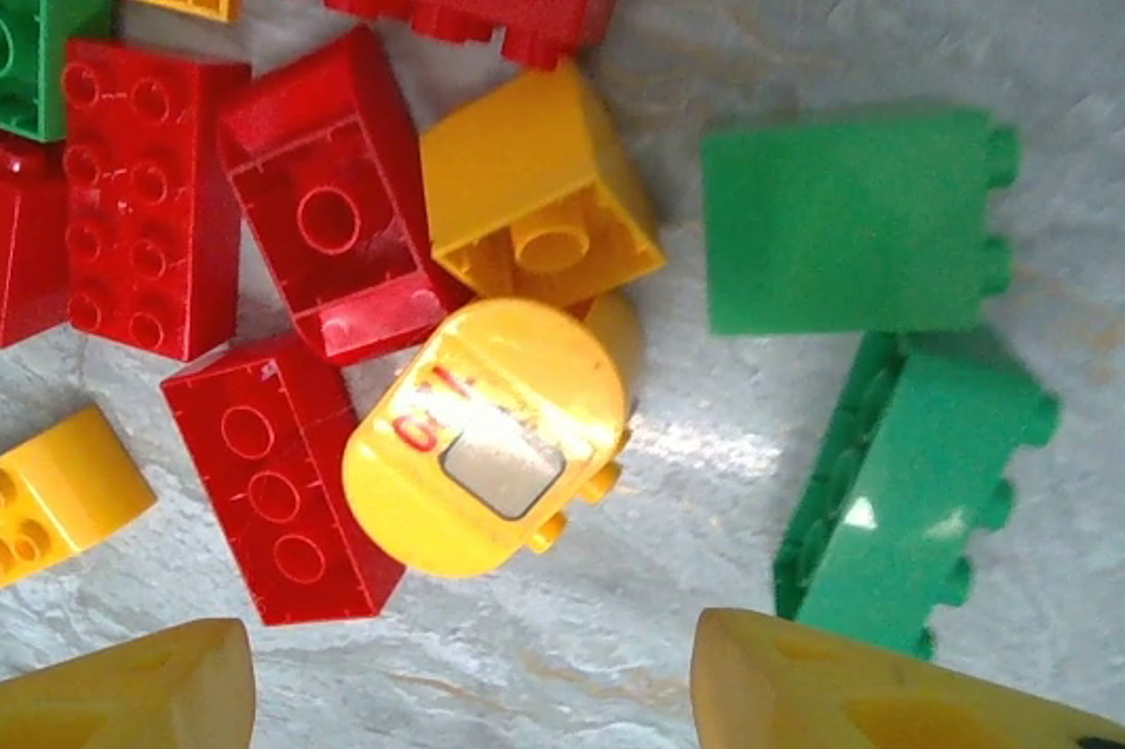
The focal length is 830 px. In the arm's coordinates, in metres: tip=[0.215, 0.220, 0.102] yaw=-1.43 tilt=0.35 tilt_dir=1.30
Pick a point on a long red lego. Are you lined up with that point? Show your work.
Long red lego: pixel (155, 226)
Spot straight below the gripper: (575, 449)
Error right in the image: about -0.091 m
Error up in the image: about 0.035 m
Image right, in the arm's axes = (cos(yaw), sin(yaw)) = (cos(-1.43), sin(-1.43)) = (0.140, -0.990)
Image up, in the arm's axes = (-sin(yaw), cos(yaw)) = (0.990, 0.140)
Move = error right * image right + error up * image up = -0.091 * (0.140, -0.990) + 0.035 * (0.990, 0.140) = (0.022, 0.095) m
Goal = tip + move = (0.215, 0.220) + (0.022, 0.095) = (0.237, 0.315) m
Length of the move = sqrt(0.022^2 + 0.095^2) = 0.098 m
Lined up (within 0.02 m)? 0.098 >= 0.02, so no
